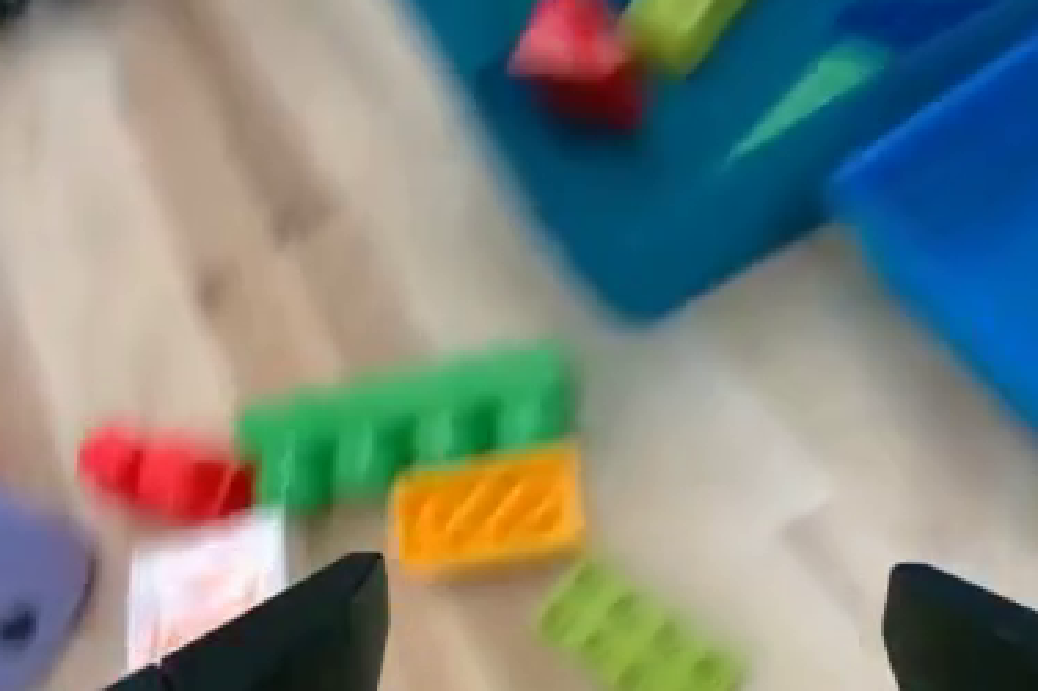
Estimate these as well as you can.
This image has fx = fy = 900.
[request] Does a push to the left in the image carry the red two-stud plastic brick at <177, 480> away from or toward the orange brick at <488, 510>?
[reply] Away from
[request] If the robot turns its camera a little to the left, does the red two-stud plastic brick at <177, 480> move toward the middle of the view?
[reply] Yes
